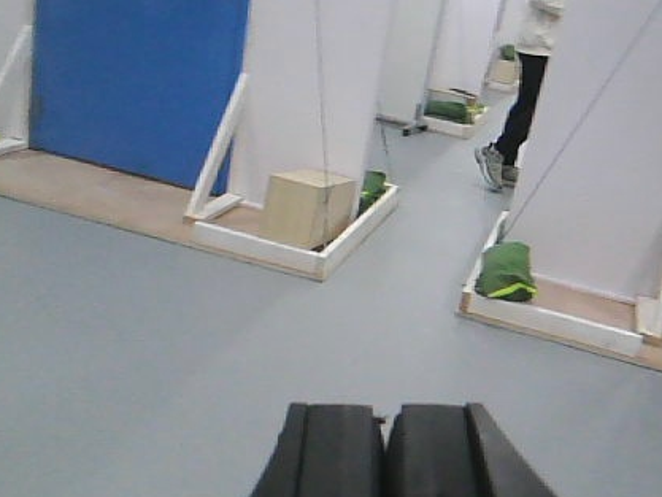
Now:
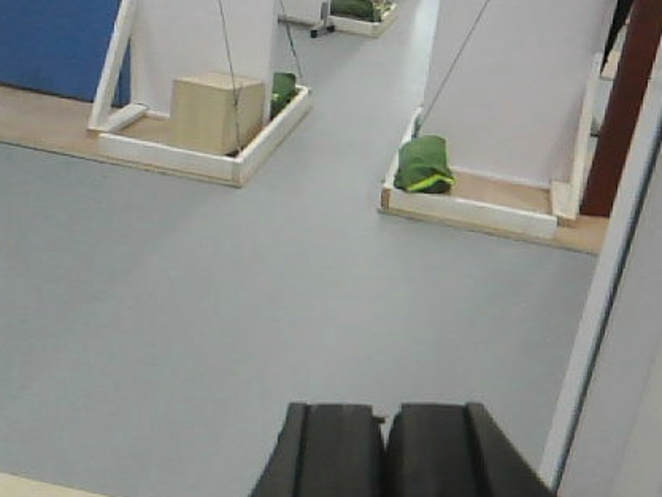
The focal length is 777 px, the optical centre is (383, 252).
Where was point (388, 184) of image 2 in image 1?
[468, 289]
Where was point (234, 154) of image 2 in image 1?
[319, 249]
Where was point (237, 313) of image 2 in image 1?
hidden
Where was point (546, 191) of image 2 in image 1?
[632, 306]
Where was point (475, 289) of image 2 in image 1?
[553, 407]
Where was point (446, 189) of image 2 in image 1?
[528, 298]
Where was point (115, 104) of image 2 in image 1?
[212, 192]
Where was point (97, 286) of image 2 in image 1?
[176, 374]
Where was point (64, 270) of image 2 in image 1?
[147, 355]
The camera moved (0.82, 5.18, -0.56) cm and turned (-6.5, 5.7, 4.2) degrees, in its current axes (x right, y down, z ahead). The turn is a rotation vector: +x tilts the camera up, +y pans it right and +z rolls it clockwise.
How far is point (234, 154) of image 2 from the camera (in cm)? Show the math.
Match in image 1: (319, 249)
Lens distortion: small
Corrected for the turn = (319, 249) rotated by (6.5, -5.7, -4.2) degrees = (236, 167)
Shift in y = 167 − 154 = 13 px
Pixels from centre = 167 − 252 = -85 px
Depth = (focal length × move down − pixels from centre × move ahead) ÷ shift = (777 × 5.18 − (-85) × (-0.56)) ÷ 13 = (4024.86 − 47.6) ÷ 13 = 3977.26 ÷ 13 = 305.9 cm
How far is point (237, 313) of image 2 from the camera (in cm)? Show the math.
Match in image 1: hidden, so can't triangulate
Depth ≈ 205.1 cm
